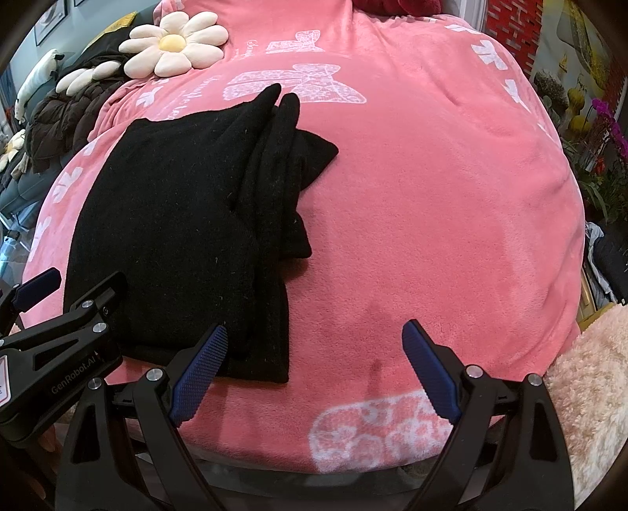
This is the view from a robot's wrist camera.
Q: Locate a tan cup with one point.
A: Tan cup not found.
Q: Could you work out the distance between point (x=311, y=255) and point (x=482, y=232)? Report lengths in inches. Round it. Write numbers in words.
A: Seven inches.
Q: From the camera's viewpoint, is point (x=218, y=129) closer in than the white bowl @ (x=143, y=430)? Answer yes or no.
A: Can't see any white bowl.
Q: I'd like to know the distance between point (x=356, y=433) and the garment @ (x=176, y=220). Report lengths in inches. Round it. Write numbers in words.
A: Seven inches.
